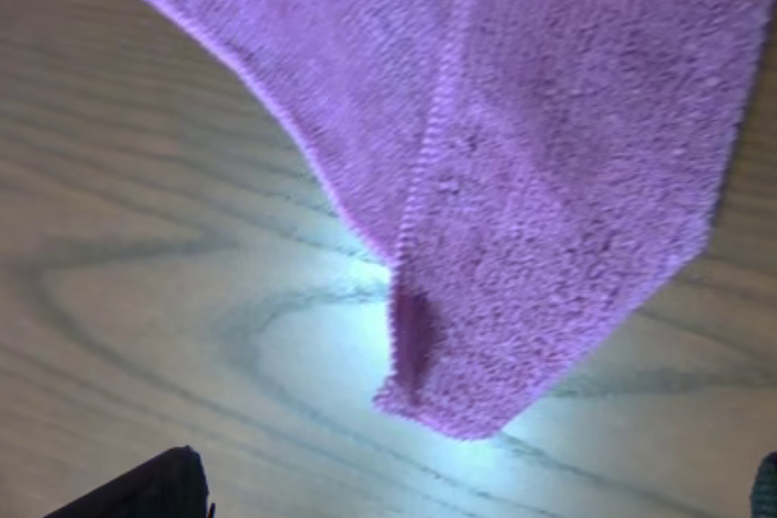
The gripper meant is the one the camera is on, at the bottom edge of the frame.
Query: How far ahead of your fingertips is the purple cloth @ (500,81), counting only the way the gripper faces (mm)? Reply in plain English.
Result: To be level with the purple cloth @ (500,81), the gripper must still advance 90 mm.
